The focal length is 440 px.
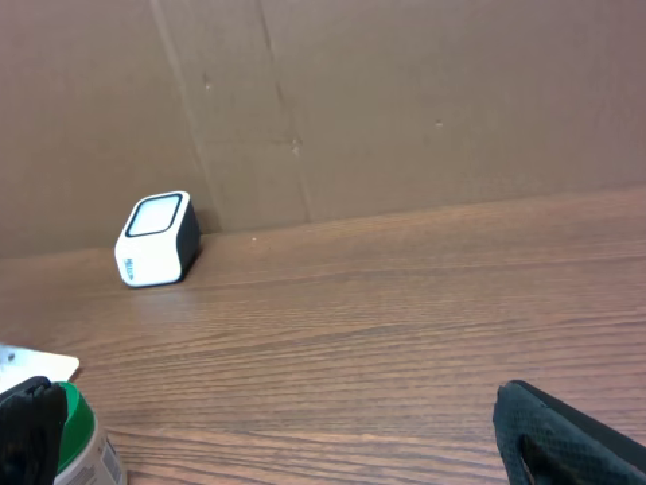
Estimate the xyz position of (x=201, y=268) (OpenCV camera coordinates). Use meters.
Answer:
(-0.169, 0.036, 0.593)

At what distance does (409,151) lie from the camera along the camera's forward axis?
592 millimetres

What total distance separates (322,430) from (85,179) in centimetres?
60.9

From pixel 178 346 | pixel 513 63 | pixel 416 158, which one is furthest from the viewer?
pixel 416 158

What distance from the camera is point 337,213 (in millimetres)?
651

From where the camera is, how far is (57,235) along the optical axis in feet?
2.553

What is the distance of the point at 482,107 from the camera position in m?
0.552

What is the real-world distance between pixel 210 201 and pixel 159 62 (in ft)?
0.698

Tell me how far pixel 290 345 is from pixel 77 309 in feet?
1.075

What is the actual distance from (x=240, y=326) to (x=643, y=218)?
17.59 inches

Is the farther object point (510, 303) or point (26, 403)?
point (510, 303)

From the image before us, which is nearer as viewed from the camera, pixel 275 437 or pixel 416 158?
pixel 275 437

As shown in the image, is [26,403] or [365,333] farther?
[365,333]

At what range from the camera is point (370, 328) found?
412 mm

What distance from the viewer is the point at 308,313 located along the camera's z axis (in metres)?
0.450

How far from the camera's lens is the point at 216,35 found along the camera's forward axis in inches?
22.09

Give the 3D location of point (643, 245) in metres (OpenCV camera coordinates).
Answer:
(0.311, 0.003, 0.448)

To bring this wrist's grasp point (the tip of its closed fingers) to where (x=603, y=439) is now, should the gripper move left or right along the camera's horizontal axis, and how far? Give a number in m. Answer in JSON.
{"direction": "right", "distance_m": 0.051}

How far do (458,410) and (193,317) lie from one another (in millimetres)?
299

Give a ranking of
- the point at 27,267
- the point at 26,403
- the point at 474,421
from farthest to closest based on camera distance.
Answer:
1. the point at 27,267
2. the point at 474,421
3. the point at 26,403

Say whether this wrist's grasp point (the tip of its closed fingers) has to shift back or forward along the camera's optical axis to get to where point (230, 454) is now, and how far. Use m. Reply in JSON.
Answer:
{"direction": "forward", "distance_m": 0.216}

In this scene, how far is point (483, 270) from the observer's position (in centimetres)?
46.3

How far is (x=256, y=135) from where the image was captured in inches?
24.27

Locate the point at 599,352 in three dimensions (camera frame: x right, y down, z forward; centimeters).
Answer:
(20.3, 8.1, 33.8)

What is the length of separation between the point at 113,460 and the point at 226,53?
49.1cm

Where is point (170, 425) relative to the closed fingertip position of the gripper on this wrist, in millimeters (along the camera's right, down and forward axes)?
(-117, 114, 251)

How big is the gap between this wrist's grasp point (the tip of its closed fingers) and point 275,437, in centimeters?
25.0
